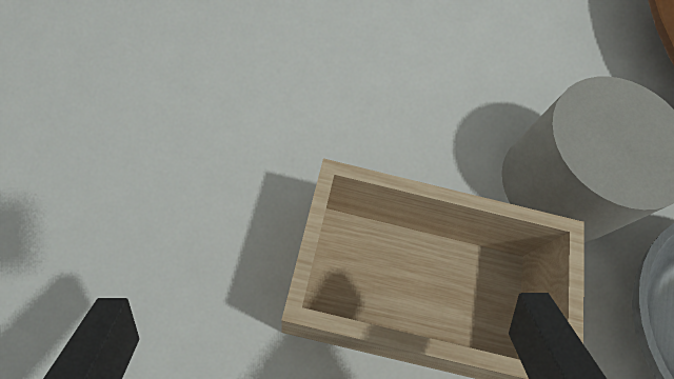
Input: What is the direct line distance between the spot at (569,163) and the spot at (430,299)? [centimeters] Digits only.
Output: 6.9
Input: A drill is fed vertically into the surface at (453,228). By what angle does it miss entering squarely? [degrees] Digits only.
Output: 90
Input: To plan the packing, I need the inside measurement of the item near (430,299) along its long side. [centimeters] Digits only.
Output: 8.1
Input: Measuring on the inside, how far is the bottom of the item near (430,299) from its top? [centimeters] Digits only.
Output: 3.3
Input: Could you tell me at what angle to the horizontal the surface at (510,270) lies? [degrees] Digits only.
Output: 0
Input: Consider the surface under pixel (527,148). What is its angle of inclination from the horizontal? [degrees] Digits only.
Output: 90
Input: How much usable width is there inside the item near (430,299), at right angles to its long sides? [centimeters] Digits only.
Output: 4.5
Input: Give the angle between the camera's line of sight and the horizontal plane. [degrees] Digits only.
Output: 67
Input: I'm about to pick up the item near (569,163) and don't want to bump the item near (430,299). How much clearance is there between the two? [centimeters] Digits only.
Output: 1.0
